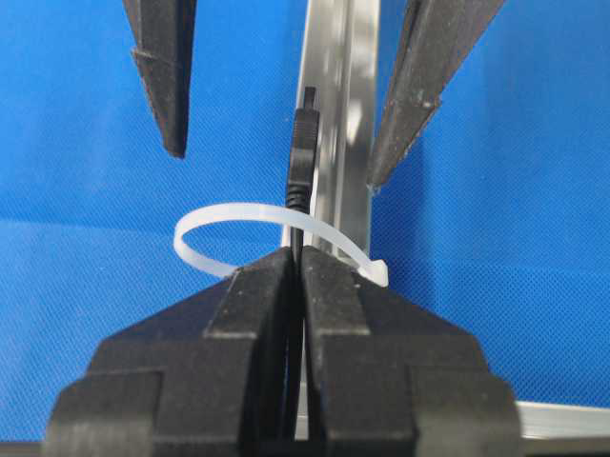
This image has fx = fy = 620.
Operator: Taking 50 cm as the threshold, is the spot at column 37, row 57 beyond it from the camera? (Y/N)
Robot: N
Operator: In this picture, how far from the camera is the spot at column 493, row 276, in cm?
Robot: 23 cm
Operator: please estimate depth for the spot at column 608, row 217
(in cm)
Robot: 24 cm
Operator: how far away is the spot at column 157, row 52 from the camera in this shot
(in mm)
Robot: 126 mm
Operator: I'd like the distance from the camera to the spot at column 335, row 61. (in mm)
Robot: 242 mm
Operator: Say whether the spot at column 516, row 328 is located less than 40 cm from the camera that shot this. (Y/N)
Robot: Y
